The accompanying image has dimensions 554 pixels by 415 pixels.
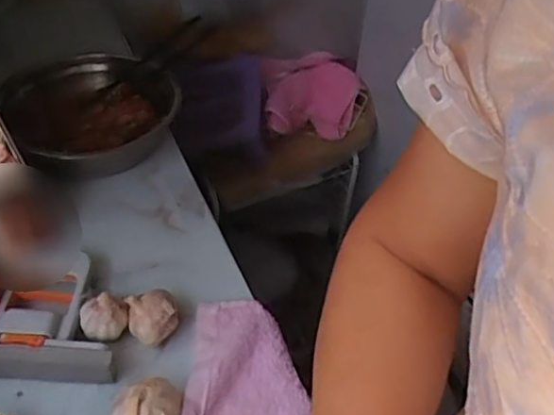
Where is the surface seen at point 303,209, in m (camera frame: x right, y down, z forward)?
(0.055, 0.005, 1.289)

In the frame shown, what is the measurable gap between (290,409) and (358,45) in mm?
984

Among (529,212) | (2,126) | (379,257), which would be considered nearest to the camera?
(529,212)

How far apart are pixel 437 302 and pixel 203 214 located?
13.86 inches

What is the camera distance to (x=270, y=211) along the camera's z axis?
1235 millimetres

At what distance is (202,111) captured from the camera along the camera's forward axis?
1.120 metres

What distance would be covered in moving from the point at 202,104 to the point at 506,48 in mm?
957

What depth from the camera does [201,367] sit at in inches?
20.02

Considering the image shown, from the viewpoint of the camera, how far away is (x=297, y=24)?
3.832ft

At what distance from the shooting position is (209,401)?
0.486 meters

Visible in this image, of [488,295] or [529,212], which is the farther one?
[488,295]

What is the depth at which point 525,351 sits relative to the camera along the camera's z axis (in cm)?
17.5

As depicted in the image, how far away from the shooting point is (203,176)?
1079 mm

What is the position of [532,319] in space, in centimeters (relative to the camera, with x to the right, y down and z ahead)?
(7.0, 3.1, 17.3)

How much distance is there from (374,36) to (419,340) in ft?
3.392

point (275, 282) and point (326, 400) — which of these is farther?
point (275, 282)

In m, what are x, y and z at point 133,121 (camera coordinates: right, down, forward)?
(-0.164, -0.099, 0.695)

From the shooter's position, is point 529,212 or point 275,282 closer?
point 529,212

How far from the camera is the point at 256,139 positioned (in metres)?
1.106

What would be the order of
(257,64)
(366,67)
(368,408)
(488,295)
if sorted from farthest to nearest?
(366,67)
(257,64)
(368,408)
(488,295)

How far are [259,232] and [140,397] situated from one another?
0.827 metres

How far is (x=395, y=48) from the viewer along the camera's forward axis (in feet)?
4.230

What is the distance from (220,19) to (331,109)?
350 millimetres
